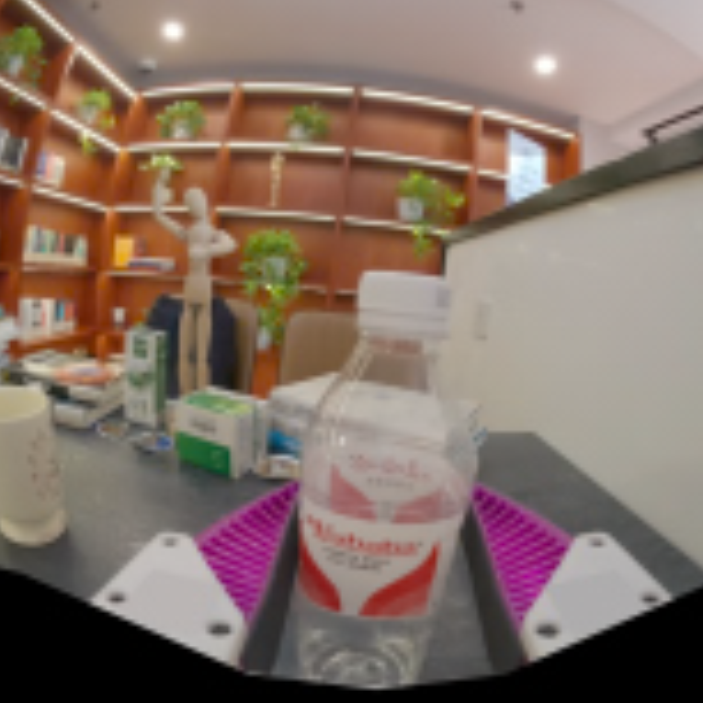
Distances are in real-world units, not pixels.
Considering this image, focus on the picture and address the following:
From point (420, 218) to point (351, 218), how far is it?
401mm

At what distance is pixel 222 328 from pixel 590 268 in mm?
908

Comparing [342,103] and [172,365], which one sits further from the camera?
[342,103]

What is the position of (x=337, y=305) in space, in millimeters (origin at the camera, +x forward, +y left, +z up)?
(2429, 85, 277)

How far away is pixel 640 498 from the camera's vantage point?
34.5 centimetres

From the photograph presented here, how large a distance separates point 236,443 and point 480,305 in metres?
0.763

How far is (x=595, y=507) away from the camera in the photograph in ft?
1.238

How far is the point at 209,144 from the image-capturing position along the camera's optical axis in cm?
214.8

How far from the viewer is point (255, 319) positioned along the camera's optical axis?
1160 millimetres

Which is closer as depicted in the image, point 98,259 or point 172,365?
point 172,365

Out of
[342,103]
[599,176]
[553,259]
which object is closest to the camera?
[599,176]

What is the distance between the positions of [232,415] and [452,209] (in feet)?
7.136

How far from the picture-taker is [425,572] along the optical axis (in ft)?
0.384

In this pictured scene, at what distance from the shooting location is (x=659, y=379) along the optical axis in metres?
0.346

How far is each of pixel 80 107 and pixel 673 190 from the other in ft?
9.066

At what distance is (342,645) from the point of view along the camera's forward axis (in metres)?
0.123

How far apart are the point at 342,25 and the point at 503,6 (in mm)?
876

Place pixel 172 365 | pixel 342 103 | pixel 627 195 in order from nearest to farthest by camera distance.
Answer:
1. pixel 627 195
2. pixel 172 365
3. pixel 342 103

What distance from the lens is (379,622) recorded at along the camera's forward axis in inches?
4.65

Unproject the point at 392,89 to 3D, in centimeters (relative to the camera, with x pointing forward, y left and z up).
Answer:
(212.1, -23.6, 163.1)

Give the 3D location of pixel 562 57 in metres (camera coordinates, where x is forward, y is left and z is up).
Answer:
(1.542, -1.157, 1.628)

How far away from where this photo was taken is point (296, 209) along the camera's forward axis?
234.1 cm

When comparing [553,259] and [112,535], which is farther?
[553,259]
